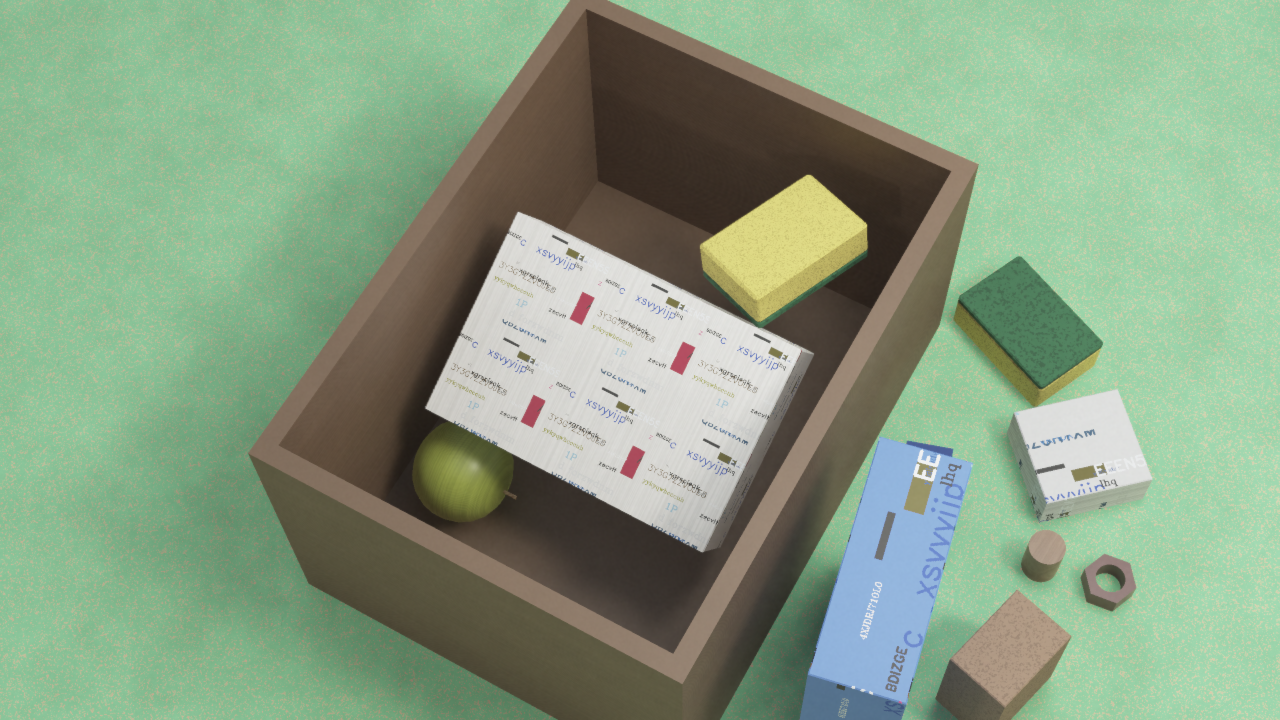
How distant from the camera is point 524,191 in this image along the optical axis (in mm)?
1398

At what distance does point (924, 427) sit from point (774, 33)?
1.207ft

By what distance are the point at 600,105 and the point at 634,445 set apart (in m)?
0.283

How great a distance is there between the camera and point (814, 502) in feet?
4.231

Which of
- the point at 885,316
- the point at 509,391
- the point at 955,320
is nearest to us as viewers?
the point at 885,316

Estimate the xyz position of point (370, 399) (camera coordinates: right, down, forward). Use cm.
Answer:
(-17.8, 2.6, 130.6)

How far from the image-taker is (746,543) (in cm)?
116.6

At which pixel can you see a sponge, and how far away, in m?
(1027, 331), 1.436 m

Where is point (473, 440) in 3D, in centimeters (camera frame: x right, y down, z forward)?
(-11.5, 5.5, 136.2)

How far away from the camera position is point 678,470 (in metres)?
1.292

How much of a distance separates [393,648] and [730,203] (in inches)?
15.97

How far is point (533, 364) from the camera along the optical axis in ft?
4.322

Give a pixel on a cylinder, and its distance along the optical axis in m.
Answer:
[1043, 555], 1.357 m

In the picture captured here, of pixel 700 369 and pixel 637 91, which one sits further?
pixel 637 91

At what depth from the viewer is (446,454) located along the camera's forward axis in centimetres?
135.6

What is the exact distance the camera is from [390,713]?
4.428 feet

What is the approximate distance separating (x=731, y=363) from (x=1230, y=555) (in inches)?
15.53

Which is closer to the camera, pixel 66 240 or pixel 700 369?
pixel 700 369

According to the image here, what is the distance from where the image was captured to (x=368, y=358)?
127.1cm
